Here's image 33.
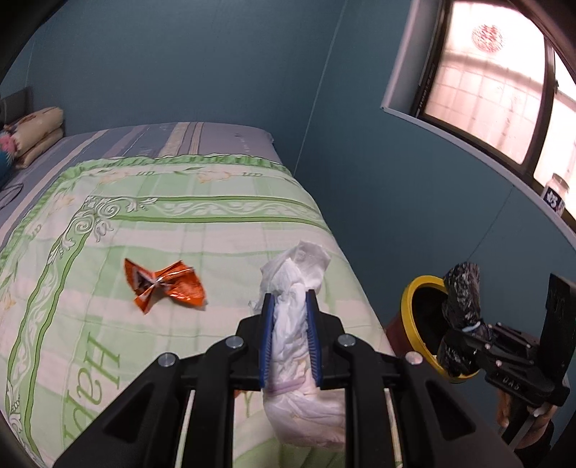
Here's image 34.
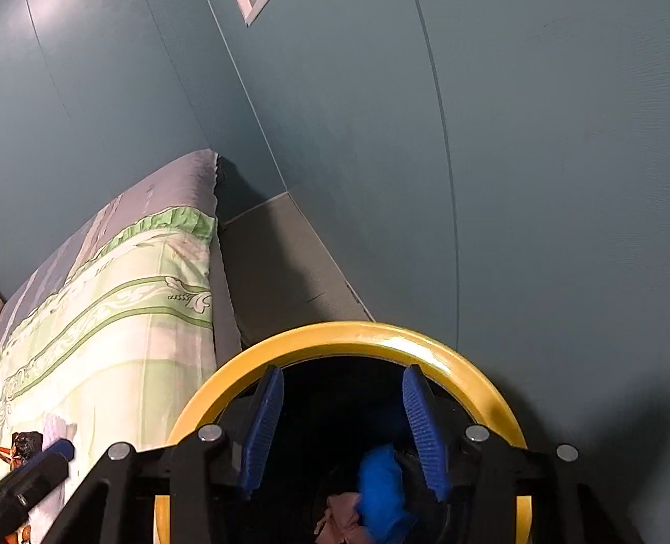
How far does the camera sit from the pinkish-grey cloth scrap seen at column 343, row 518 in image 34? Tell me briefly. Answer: Depth: 30.2 centimetres.
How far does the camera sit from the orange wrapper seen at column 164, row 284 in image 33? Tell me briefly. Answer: 30.0 centimetres from the camera.
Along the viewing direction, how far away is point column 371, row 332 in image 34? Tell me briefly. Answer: Maybe 24.3 centimetres.
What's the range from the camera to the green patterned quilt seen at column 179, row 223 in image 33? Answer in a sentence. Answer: I'd estimate 44.8 centimetres.
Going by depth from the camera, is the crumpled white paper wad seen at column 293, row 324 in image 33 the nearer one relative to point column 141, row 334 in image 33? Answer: Yes.
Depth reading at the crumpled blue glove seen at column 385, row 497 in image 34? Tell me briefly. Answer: Close to 28.4 centimetres.
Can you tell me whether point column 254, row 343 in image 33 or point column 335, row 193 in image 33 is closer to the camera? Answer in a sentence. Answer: The nearer one is point column 254, row 343 in image 33.
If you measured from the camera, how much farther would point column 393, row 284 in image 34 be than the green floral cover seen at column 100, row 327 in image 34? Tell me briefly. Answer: 17.0 centimetres more distance.
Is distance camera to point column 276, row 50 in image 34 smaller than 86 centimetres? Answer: Yes.
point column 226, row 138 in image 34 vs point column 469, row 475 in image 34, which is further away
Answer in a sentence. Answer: Point column 226, row 138 in image 34 is farther.
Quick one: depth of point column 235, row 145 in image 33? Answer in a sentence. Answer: It's 99.8 centimetres away.
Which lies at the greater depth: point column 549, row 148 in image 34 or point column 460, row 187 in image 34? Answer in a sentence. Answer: Point column 460, row 187 in image 34 is more distant.
